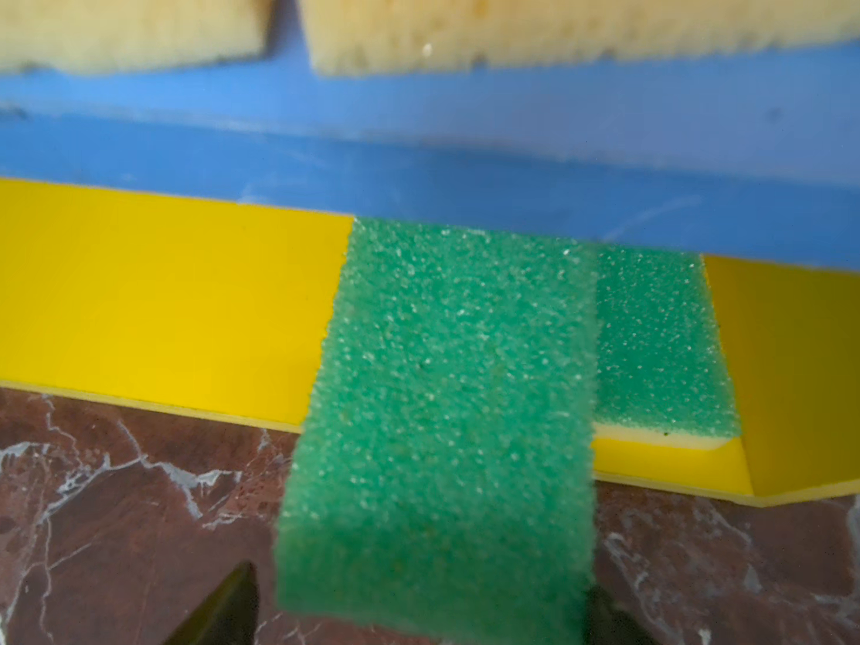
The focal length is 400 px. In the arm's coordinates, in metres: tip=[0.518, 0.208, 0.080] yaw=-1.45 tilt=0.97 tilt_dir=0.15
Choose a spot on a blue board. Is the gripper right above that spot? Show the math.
Blue board: pixel (803, 157)
Spot straight below the gripper: (408, 580)
Offset right in the image ~ 0.046 m
Offset up in the image ~ 0.039 m
Image right, in the arm's axes = (cos(yaw), sin(yaw)) = (cos(-1.45), sin(-1.45)) = (0.121, -0.993)
Image up, in the arm's axes = (-sin(yaw), cos(yaw)) = (0.993, 0.121)
Move = offset right * image right + offset up * image up = 0.046 * (0.121, -0.993) + 0.039 * (0.993, 0.121) = (0.044, -0.041) m
Target = tip + move = (0.518, 0.208) + (0.044, -0.041) = (0.562, 0.167) m
Distance to move = sqrt(0.044**2 + (-0.041)**2) = 0.060 m
Lined up (within 0.02 m)? 0.060 >= 0.02, so no
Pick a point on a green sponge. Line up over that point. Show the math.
Green sponge: pixel (666, 397)
Spot straight below the gripper: (408, 580)
Offset right in the image ~ 0.098 m
Offset up in the image ~ 0.061 m
Image right, in the arm's axes = (cos(yaw), sin(yaw)) = (cos(-1.45), sin(-1.45)) = (0.121, -0.993)
Image up, in the arm's axes = (-sin(yaw), cos(yaw)) = (0.993, 0.121)
Move = offset right * image right + offset up * image up = 0.098 * (0.121, -0.993) + 0.061 * (0.993, 0.121) = (0.072, -0.090) m
Target = tip + move = (0.518, 0.208) + (0.072, -0.090) = (0.590, 0.118) m
Distance to move = sqrt(0.072**2 + (-0.090)**2) = 0.115 m
Already lined up (within 0.02 m)? 0.115 >= 0.02, so no
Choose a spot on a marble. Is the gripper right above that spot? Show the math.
Marble: pixel (53, 521)
Spot straight below the gripper: (408, 580)
Offset right in the image ~ -0.151 m
Offset up in the image ~ 0.019 m
Image right, in the arm's axes = (cos(yaw), sin(yaw)) = (cos(-1.45), sin(-1.45)) = (0.121, -0.993)
Image up, in the arm's axes = (-sin(yaw), cos(yaw)) = (0.993, 0.121)
Move = offset right * image right + offset up * image up = -0.151 * (0.121, -0.993) + 0.019 * (0.993, 0.121) = (0.001, 0.152) m
Target = tip + move = (0.518, 0.208) + (0.001, 0.152) = (0.519, 0.360) m
Distance to move = sqrt(0.001**2 + 0.152**2) = 0.152 m
Lined up (within 0.02 m)? 0.152 >= 0.02, so no
